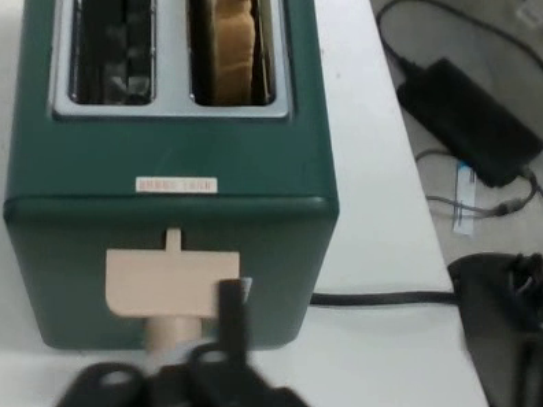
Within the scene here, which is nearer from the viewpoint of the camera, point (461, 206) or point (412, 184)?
point (412, 184)

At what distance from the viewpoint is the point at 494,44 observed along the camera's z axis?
1188mm

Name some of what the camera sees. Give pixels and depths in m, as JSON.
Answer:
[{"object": "bread", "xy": [222, 2], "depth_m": 0.291}, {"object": "toaster", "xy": [173, 233], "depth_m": 0.296}]

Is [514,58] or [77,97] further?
[514,58]

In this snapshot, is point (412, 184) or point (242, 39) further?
point (412, 184)

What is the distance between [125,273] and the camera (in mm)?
296

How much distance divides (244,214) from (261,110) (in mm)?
44

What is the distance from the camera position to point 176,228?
295mm

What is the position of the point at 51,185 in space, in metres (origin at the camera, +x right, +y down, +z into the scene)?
(-0.078, -0.006, 0.289)

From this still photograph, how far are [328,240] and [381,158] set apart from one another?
18.4 cm

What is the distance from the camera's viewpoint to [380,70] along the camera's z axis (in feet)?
1.733

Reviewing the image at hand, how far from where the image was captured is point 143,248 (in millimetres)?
304

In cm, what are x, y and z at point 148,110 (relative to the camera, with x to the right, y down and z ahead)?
(-4.6, -3.5, 30.7)

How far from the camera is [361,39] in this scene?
54.2 centimetres

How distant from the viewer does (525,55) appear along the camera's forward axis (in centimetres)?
118.4

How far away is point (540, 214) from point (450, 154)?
135 millimetres

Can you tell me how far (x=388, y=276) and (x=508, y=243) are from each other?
0.642 meters

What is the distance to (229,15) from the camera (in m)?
0.296
